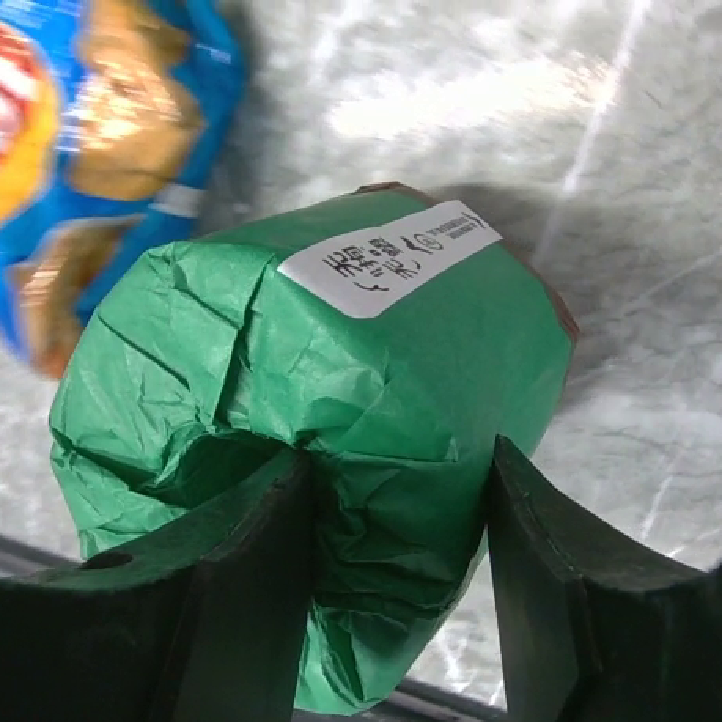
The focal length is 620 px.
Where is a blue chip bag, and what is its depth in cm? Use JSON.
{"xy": [69, 118], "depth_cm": 24.7}
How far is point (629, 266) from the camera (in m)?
0.215
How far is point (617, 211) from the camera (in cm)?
21.1
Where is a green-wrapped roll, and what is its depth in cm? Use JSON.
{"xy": [362, 329], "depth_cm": 11.6}
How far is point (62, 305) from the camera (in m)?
0.244
